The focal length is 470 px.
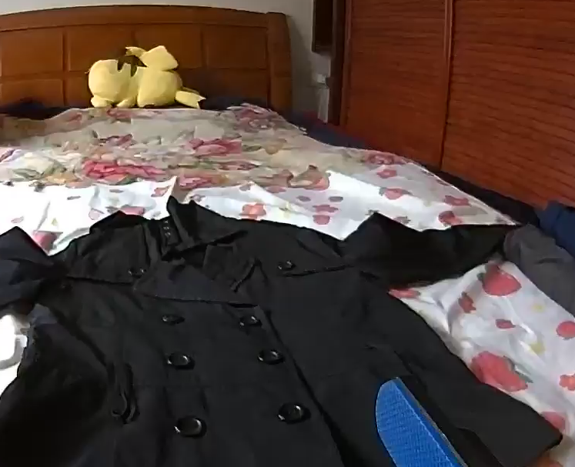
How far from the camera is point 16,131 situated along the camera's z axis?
141.4 centimetres

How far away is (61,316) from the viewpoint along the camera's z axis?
388 mm

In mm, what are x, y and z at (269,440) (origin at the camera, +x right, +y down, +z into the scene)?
(-7, 132, 287)

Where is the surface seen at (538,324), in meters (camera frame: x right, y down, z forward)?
(0.270, 0.091, 0.450)

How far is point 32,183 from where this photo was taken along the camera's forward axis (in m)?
0.911

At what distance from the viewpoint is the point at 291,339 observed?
1.363ft

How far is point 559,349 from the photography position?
410 mm

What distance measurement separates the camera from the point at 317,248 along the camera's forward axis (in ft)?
2.015

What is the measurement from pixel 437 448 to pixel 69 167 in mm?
1136

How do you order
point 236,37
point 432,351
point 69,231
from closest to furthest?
point 432,351, point 69,231, point 236,37

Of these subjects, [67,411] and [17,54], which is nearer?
[67,411]

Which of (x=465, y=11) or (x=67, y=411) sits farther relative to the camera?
(x=465, y=11)

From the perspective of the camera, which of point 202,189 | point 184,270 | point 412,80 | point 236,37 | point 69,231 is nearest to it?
point 184,270

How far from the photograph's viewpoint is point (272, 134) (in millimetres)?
1632

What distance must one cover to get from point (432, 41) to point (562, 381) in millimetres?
1356

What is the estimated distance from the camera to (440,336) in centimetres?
43.5

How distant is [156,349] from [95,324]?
2.76 inches

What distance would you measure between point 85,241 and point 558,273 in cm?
56.1

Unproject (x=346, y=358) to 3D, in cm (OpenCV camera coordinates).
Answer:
(5.2, 10.4, 39.2)

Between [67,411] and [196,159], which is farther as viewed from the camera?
[196,159]

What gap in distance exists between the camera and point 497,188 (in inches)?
49.99

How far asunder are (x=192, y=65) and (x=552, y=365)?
6.296ft

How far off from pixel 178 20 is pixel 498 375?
77.31 inches
